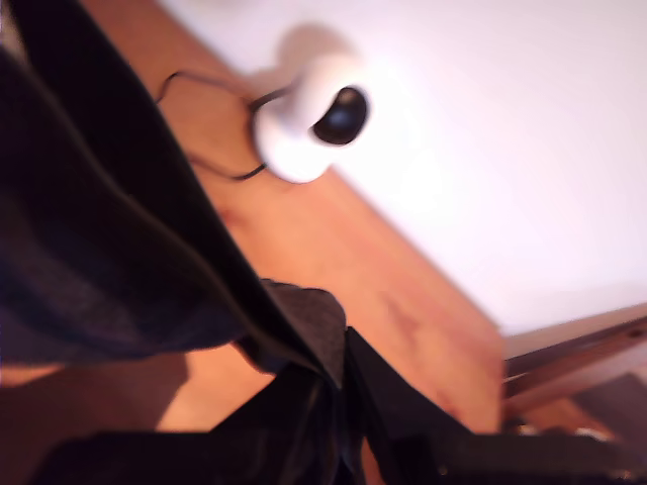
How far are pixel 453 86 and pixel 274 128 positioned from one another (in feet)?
0.545

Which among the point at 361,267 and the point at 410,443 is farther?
the point at 361,267

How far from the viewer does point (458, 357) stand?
1.624ft

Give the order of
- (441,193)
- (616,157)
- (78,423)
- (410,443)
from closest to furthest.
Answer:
(410,443) → (78,423) → (616,157) → (441,193)

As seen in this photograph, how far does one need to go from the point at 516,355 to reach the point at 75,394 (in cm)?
51.0

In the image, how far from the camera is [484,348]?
0.536m

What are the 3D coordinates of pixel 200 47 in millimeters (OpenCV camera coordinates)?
(-129, -196, 463)

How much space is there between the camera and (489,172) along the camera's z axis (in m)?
0.456

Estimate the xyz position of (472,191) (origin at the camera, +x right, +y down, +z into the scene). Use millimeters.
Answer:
(148, -53, 476)

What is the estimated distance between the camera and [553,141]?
0.417m

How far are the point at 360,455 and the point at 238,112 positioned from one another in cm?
40.9

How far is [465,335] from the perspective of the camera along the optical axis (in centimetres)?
52.3

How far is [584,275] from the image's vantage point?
1.620 feet

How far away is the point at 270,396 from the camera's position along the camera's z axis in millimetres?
90

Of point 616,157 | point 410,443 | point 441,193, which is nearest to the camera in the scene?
point 410,443

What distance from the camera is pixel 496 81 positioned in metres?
0.401

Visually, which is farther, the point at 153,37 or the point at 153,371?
the point at 153,37

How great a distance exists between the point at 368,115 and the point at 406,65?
0.210ft

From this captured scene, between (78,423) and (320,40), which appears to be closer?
(78,423)

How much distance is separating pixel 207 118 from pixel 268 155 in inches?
2.52

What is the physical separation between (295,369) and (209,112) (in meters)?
0.374

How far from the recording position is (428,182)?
48.7 cm

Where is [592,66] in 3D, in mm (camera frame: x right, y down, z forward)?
(210, -141, 369)
